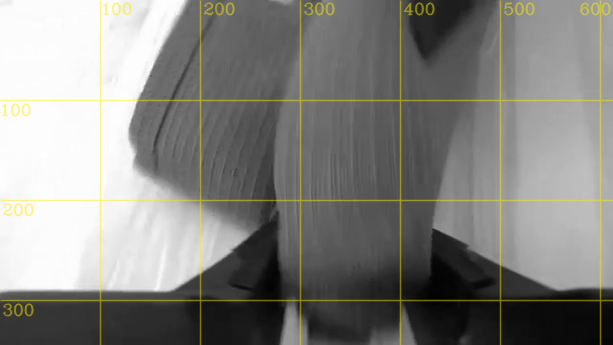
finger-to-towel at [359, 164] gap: 41 millimeters
